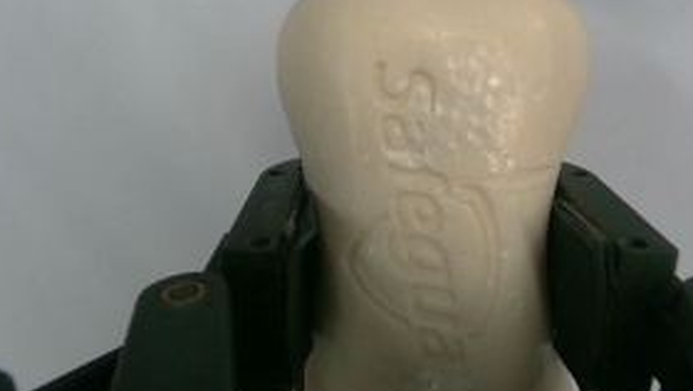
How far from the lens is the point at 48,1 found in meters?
0.185

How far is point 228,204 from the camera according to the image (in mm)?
178

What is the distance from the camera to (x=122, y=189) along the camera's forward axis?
18.0cm

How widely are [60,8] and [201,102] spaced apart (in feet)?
0.193

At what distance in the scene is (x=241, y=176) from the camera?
0.584ft

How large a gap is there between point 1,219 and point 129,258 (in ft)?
0.147

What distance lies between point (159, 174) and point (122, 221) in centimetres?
1.9

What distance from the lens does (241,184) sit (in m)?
0.178

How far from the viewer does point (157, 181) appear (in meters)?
0.180

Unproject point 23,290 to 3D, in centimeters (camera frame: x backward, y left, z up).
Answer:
(-18.0, 10.4, -3.1)

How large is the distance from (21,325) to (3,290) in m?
0.013

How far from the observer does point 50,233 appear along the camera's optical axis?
0.181 meters

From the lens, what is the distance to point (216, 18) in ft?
0.593

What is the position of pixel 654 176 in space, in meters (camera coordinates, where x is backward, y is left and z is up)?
(-0.168, -0.100, 0.006)

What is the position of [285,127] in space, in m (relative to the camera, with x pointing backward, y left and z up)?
(-0.177, 0.020, 0.022)

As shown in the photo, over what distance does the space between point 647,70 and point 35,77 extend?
0.666ft

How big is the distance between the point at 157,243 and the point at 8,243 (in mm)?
49

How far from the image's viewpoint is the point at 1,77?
0.184 meters
